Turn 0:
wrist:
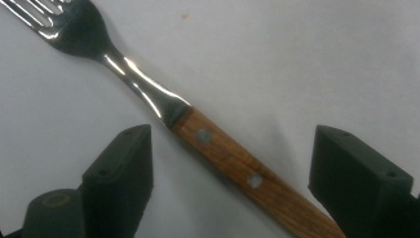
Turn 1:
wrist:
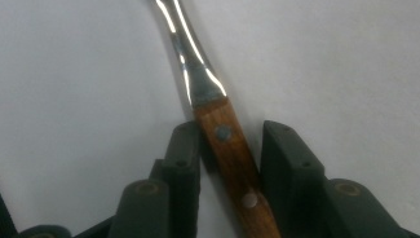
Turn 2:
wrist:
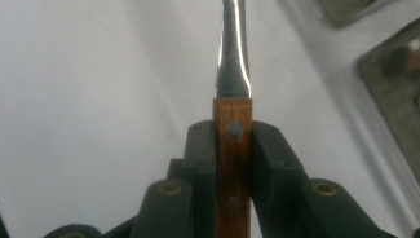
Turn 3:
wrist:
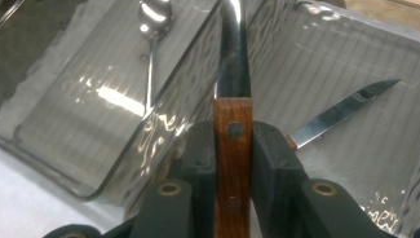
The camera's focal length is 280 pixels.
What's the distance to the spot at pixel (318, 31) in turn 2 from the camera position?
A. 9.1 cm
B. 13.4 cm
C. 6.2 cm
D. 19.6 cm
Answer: D
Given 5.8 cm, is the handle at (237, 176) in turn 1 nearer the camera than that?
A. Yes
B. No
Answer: B
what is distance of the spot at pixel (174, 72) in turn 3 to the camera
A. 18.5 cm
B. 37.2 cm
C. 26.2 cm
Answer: A
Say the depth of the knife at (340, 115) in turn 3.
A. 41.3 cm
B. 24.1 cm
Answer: B
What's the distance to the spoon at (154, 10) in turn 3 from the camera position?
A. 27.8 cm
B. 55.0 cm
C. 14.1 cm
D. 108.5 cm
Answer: A
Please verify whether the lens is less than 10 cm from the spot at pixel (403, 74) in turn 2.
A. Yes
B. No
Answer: B
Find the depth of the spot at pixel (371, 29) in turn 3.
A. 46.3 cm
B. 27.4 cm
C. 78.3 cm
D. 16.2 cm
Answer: B
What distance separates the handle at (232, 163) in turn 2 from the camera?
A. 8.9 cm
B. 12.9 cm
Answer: A
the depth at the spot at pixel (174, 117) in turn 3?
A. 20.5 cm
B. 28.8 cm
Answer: A
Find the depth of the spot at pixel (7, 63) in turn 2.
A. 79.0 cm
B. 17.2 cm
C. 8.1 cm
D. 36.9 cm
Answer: B
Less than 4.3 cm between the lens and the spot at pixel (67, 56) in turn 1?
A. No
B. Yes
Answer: A
